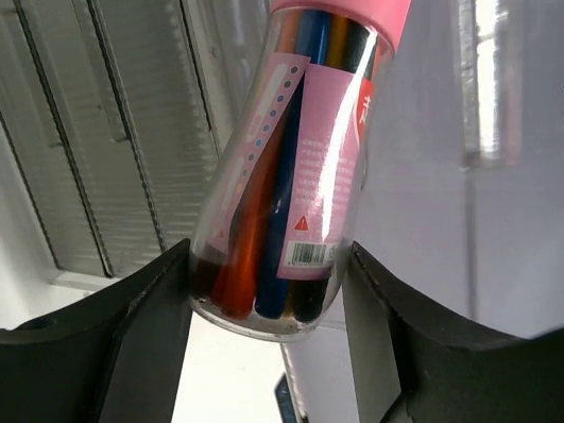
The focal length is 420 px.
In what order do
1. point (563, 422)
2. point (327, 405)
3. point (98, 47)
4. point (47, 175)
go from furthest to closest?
point (327, 405), point (47, 175), point (98, 47), point (563, 422)

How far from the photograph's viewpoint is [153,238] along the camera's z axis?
23.1cm

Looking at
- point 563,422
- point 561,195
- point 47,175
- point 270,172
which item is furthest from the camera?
point 561,195

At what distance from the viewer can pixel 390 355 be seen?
7.6cm

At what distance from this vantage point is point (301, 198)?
111mm

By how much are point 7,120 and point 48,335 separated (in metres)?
0.234

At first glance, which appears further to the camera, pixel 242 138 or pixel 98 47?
pixel 98 47

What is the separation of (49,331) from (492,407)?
0.214 ft

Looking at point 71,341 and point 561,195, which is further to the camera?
point 561,195

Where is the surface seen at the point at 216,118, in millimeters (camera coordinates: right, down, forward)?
(-29, -41, 184)

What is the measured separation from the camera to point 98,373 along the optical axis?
0.222 ft

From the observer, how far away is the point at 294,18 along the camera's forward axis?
0.374ft

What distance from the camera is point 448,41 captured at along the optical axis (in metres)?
0.279

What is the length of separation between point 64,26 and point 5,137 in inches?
3.84

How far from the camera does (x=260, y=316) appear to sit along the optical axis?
11.3 centimetres

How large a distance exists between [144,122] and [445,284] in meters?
0.350

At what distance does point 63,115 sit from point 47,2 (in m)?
0.054

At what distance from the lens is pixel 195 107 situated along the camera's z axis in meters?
0.184

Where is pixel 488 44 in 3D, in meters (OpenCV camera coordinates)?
(0.138, -0.112, 0.271)

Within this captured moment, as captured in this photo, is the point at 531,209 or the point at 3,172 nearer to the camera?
the point at 3,172

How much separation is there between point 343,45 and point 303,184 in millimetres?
40

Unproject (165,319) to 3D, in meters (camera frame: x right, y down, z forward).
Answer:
(-0.029, 0.027, 0.104)

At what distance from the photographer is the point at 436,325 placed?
0.075m
